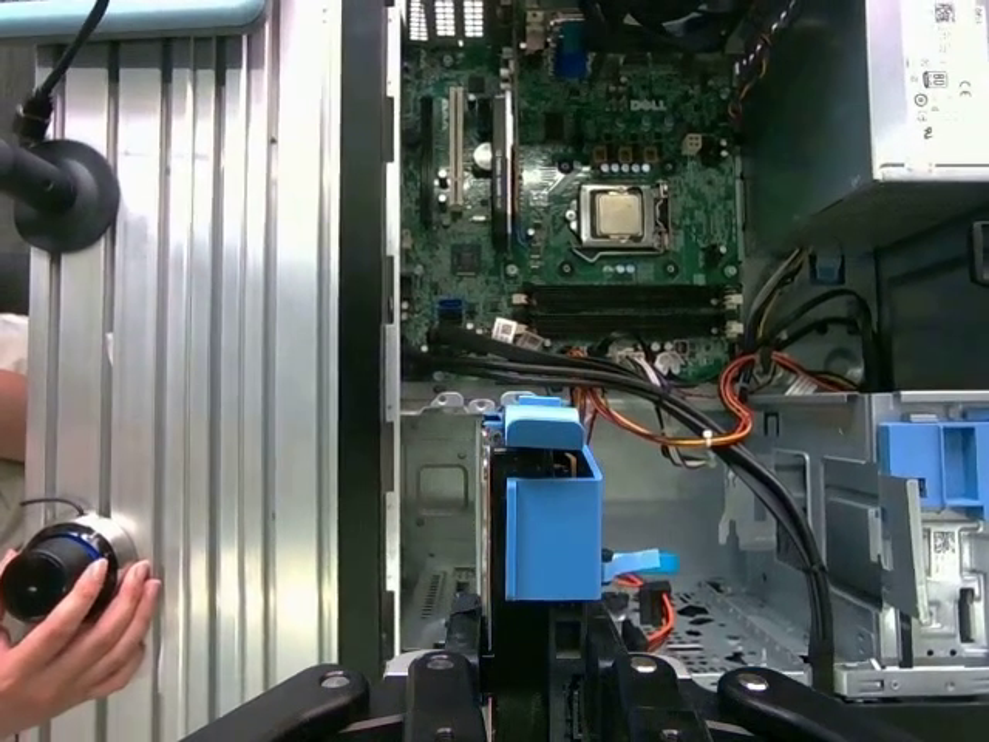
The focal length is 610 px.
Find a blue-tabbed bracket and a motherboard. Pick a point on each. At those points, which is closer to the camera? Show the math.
Blue-tabbed bracket: pixel (943, 455), depth ≈ 27.8 cm
Motherboard: pixel (572, 184), depth ≈ 44.0 cm
Compare the depths: 27.8 < 44.0
Answer: blue-tabbed bracket
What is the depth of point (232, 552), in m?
0.440
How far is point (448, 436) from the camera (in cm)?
44.1
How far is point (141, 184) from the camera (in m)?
0.450
